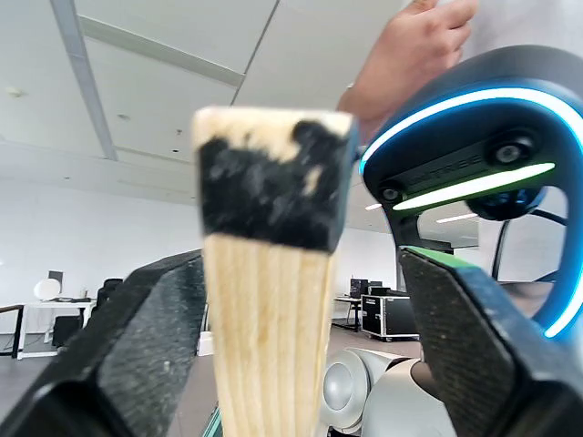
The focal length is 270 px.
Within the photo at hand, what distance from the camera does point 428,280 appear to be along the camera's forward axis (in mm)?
77

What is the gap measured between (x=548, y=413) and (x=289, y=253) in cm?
5.4

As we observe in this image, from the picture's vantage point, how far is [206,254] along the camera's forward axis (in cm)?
6.7

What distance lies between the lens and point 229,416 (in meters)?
0.09

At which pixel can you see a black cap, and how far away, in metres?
(272, 187), 0.062 metres

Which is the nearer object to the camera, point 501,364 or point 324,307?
point 501,364

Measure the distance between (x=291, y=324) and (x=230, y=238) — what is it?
0.03 meters

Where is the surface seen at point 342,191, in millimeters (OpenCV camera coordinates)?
(10, -10, 62)

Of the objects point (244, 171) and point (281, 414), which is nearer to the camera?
point (244, 171)

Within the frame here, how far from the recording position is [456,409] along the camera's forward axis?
0.06m

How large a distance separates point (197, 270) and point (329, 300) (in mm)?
40

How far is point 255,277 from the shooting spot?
0.07 meters

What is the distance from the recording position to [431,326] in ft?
0.25

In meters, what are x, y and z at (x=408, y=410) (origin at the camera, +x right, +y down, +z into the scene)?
(0.085, 0.135, 0.215)

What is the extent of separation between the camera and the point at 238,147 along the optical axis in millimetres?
60

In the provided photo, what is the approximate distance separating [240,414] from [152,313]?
4.8 cm

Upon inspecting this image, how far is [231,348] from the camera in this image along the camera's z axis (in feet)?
0.25
